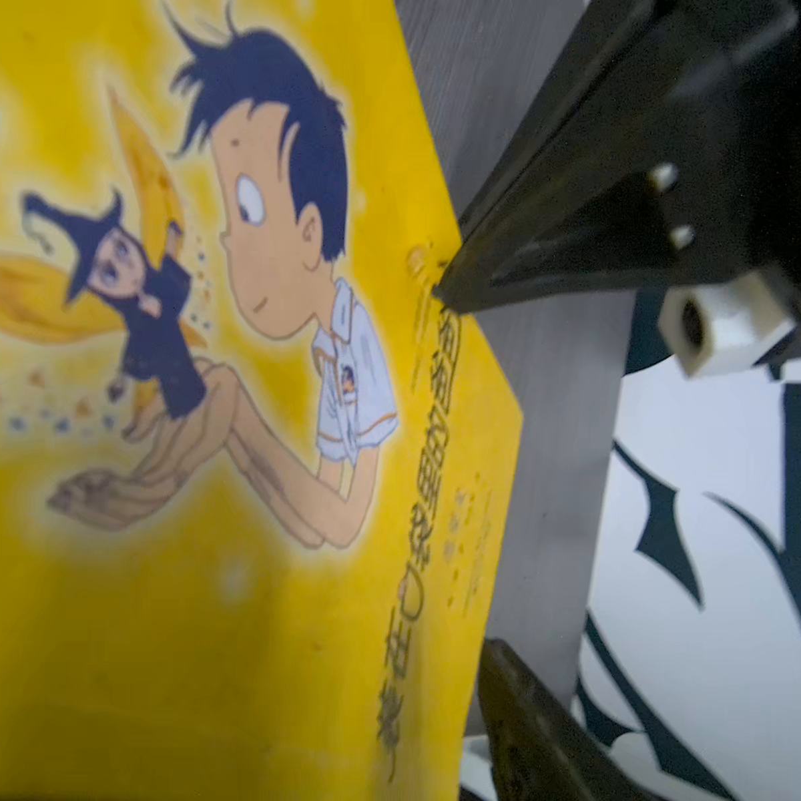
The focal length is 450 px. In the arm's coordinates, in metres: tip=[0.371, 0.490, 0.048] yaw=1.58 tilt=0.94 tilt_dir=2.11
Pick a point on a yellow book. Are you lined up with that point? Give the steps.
Yellow book: pixel (51, 204)
Going straight down, the gripper lands at: (304, 647)
Offset right in the image ≈ -0.047 m
Offset up in the image ≈ 0.076 m
Image right, in the arm's axes = (cos(yaw), sin(yaw)) = (cos(1.58), sin(1.58)) = (-0.009, 1.000)
Image up, in the arm's axes = (-sin(yaw), cos(yaw)) = (-1.000, -0.009)
Move = offset right × image right + offset up × image up = -0.047 × (-0.009, 1.000) + 0.076 × (-1.000, -0.009) = (-0.076, -0.048) m
New position = tip + move = (0.371, 0.490) + (-0.076, -0.048) = (0.295, 0.442) m
Length of the move = √((-0.076)² + (-0.048)²) = 0.090 m
Lined up (within 0.02 m)? 0.090 ≥ 0.02, so no
